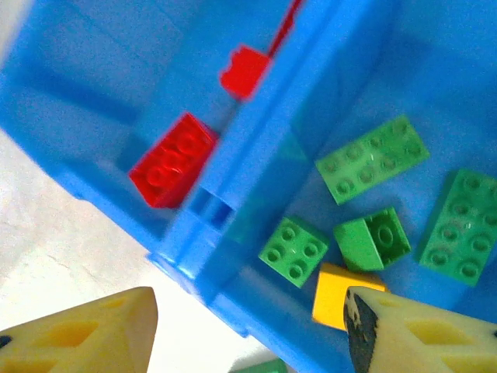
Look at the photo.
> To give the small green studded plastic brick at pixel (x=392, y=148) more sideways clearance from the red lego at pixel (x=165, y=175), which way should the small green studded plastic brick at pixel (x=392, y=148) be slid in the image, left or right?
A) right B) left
A) right
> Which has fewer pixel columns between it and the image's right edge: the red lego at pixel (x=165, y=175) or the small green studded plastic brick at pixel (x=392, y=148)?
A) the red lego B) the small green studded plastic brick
B) the small green studded plastic brick
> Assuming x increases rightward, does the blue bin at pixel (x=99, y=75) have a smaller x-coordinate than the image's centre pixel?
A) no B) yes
B) yes
